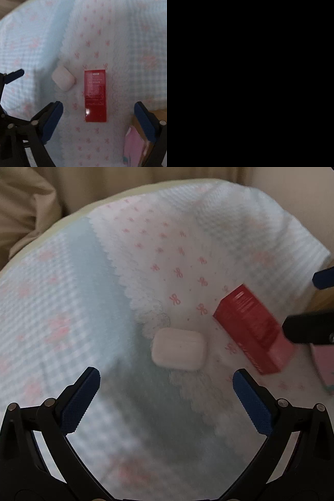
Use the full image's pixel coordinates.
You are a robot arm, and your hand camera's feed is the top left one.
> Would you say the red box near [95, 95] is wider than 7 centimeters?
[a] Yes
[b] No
b
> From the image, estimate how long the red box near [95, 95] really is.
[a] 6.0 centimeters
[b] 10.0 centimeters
b
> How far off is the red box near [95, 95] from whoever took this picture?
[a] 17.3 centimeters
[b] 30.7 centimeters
a
